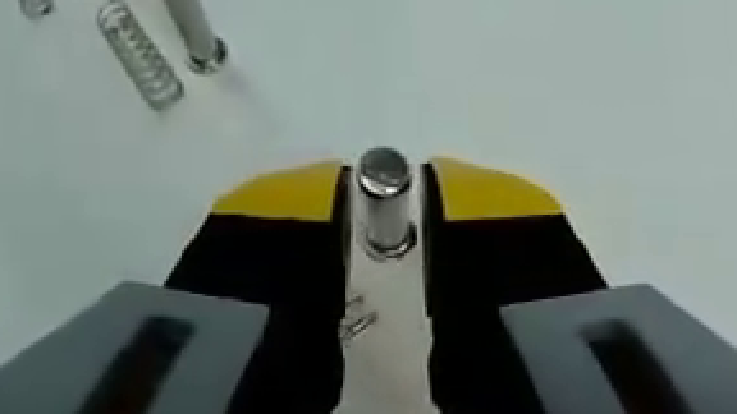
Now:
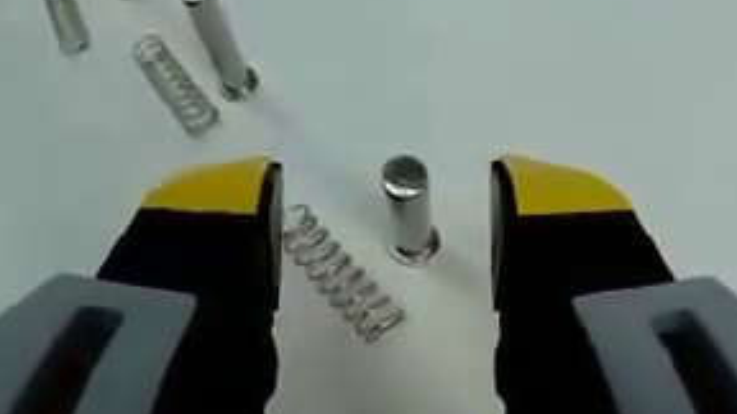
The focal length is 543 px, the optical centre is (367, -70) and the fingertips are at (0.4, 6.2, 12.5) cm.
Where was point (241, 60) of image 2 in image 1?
[209, 29]
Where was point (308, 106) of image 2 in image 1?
[278, 80]
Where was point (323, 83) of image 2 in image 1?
[297, 56]
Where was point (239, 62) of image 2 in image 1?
[206, 31]
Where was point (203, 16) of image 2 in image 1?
out of view
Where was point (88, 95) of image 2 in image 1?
[49, 62]
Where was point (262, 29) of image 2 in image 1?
out of view
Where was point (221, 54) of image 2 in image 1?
[187, 22]
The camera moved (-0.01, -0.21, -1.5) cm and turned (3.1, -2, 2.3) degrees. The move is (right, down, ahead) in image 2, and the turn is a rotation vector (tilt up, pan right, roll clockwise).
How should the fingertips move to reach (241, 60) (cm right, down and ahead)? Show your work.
Match in image 1: (209, 29)
Lens distortion: small
Corrected for the turn = (209, 29) rotated by (-3.1, 2, -2.3) degrees = (232, 65)
Disparity in x = 232 - 241 = -9 px, too small to triangulate
Estimated depth: about 20.7 cm
Right of the camera: about -5.0 cm
Down from the camera: about 5.1 cm
From the fingertips = (right, down, depth) - fingertips = (-5.0, 5.1, 20.7) - (0.4, 6.2, 12.5) = (-5.4, -1.1, 8.2) cm
Between the fingers? no
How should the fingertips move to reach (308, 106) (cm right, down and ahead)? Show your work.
Match in image 1: (278, 80)
Lens distortion: small
Corrected for the turn = (278, 80) rotated by (-3.1, 2, -2.3) degrees = (303, 114)
Disparity in y = 114 - 106 = 8 px, too small to triangulate
Estimated depth: about 20.3 cm
Right of the camera: about -2.3 cm
Down from the camera: about 6.8 cm
From the fingertips = (right, down, depth) - fingertips = (-2.3, 6.8, 20.3) - (0.4, 6.2, 12.5) = (-2.7, 0.6, 7.8) cm
Between the fingers? no
